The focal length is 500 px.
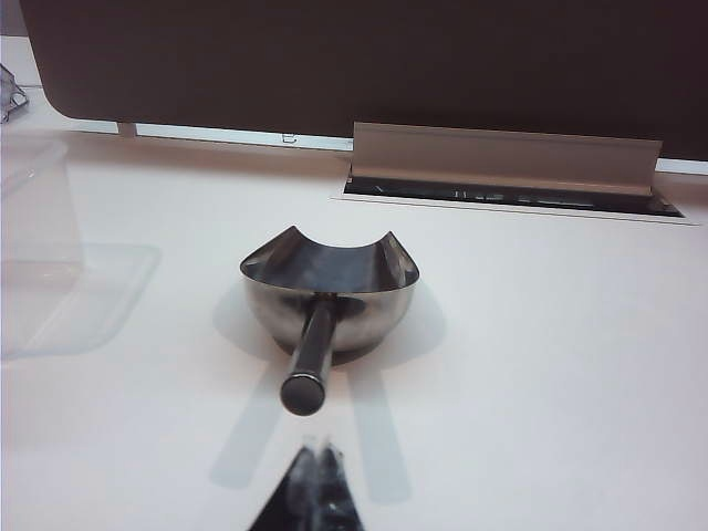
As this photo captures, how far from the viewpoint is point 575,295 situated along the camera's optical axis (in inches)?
16.04

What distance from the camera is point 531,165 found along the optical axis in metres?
0.61

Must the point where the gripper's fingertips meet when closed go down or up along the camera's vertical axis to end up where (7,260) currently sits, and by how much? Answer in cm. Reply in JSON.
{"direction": "up", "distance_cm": 3.9}

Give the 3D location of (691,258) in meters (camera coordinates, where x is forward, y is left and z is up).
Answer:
(0.465, -0.305, 0.005)

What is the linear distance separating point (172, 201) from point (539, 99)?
0.43 metres

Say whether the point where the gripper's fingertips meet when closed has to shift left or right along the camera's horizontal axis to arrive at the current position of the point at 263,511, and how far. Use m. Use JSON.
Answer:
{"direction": "left", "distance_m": 0.036}

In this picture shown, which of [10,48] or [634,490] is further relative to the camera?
[10,48]

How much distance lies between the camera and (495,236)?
0.49 meters

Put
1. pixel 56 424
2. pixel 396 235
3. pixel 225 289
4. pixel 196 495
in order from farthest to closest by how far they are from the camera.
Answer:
pixel 396 235
pixel 225 289
pixel 56 424
pixel 196 495

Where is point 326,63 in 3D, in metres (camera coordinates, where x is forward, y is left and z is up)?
(0.597, 0.040, 0.237)

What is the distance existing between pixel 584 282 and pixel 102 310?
0.38 m

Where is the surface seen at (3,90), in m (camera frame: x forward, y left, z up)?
(0.723, 0.513, 0.250)

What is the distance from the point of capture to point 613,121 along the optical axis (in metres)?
0.60

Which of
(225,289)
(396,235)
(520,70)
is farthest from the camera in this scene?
(520,70)

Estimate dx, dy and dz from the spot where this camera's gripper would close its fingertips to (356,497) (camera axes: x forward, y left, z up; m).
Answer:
(0.151, -0.007, -0.077)

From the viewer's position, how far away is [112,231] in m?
0.47

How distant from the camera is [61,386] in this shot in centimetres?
30.2

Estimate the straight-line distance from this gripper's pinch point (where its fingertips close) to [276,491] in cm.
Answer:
17.1

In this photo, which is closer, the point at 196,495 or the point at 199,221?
the point at 196,495

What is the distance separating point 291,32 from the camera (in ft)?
1.91

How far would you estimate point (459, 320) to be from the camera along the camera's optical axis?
0.37 metres

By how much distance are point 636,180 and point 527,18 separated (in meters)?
0.23

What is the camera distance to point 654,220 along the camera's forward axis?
1.744 ft

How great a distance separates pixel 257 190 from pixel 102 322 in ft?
0.83

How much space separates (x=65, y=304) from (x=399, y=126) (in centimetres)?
40.2

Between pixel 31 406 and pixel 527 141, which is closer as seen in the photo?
pixel 31 406

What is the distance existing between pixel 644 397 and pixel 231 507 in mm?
249
